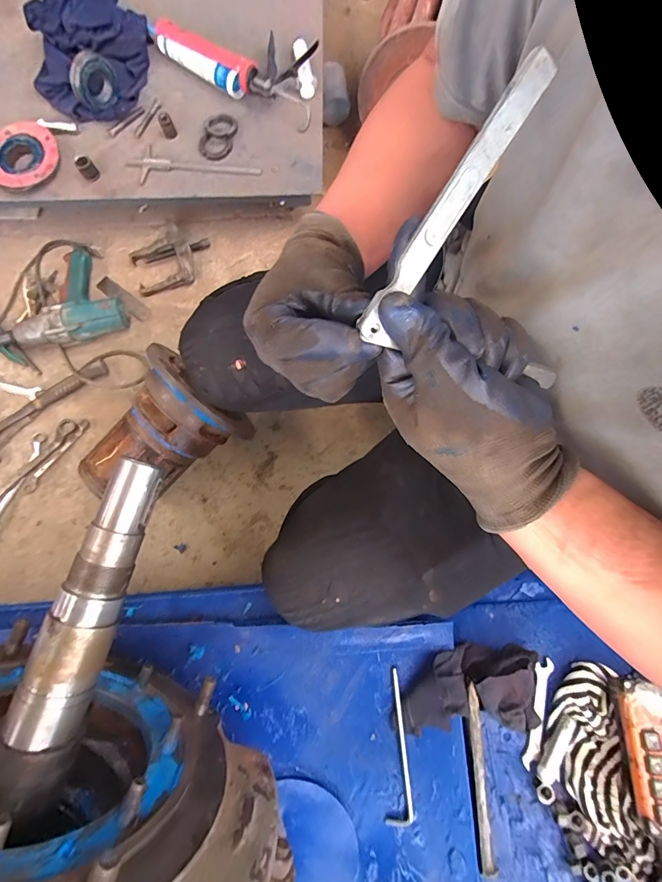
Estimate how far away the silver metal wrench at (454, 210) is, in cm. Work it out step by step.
Edge pixels: (543, 48), (371, 343)
Physical size parallel to the image plane ≈ 18.2 cm
Apparent size = sqrt((543 - 371)^2 + (343 - 48)^2) = 341 px
Focal length ≈ 390 px
Distance from the camera = focal length * physical size / apparent size = 390 * 18.2 / 341 = 20.8 cm
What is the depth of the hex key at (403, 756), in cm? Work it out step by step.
Edge pixels: (397, 669), (391, 826)
Physical size parallel to the image plane ≈ 21.4 cm
Apparent size = sqrt((397 - 391)^2 + (826 - 669)^2) = 157 px
Distance from the camera = focal length * physical size / apparent size = 390 * 21.4 / 157 = 53.2 cm
